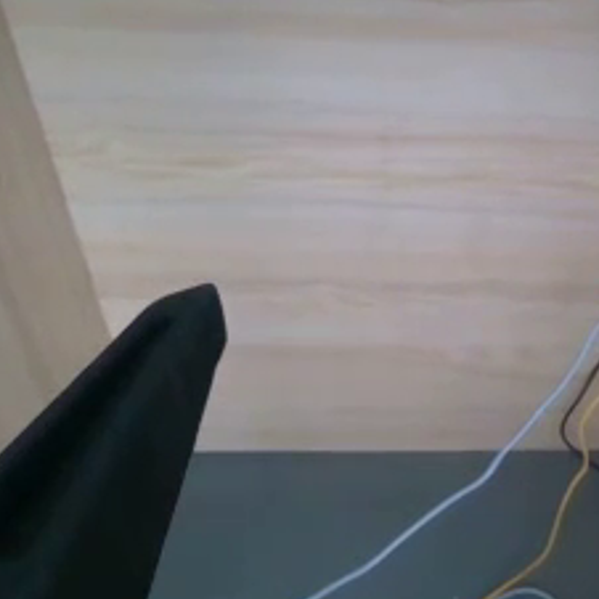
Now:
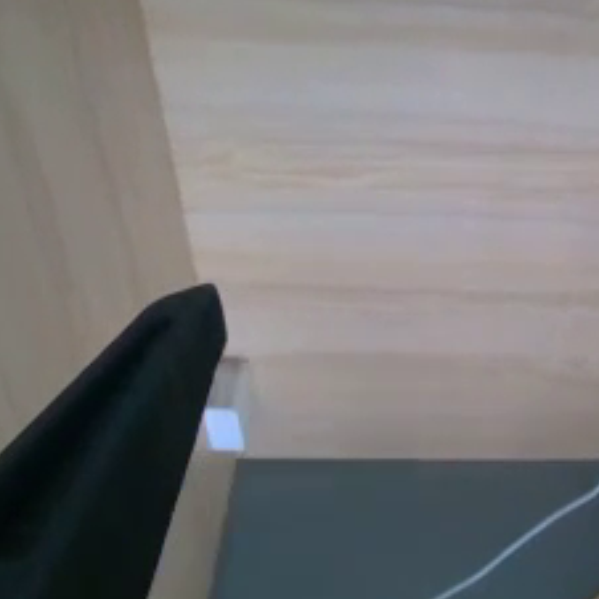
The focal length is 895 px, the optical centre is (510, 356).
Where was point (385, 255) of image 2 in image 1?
[273, 244]
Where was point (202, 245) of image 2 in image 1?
[88, 235]
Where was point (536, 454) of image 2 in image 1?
[450, 445]
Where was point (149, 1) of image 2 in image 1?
out of view
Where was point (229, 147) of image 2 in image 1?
[102, 135]
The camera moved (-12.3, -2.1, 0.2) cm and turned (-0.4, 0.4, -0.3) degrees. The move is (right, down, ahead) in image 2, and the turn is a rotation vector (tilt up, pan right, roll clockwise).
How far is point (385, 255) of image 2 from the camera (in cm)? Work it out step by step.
In image 1: (273, 244)
Lens distortion: small
Corrected for the turn = (273, 244) rotated by (0.4, -0.4, 0.3) degrees = (267, 236)
Parallax in x = 267 - 385 = -118 px
Pixels from centre = 267 - 510 = -243 px
Depth = (focal length * move right - pixels from centre * move ahead) / parallax = (895 * (-12.3) - (-243) * 0.2) / (-118) = (-11008.5 - (-48.6)) / (-118) = -10959.9 / (-118) = 92.9 cm
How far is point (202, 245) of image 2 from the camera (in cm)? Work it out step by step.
In image 1: (88, 235)
Lens distortion: small
Corrected for the turn = (88, 235) rotated by (0.4, -0.4, 0.3) degrees = (81, 226)
Parallax in x = 81 - 202 = -121 px
Pixels from centre = 81 - 510 = -429 px
Depth = (focal length * move right - pixels from centre * move ahead) / parallax = (895 * (-12.3) - (-429) * 0.2) / (-121) = (-11008.5 - (-85.8)) / (-121) = -10922.7 / (-121) = 90.3 cm
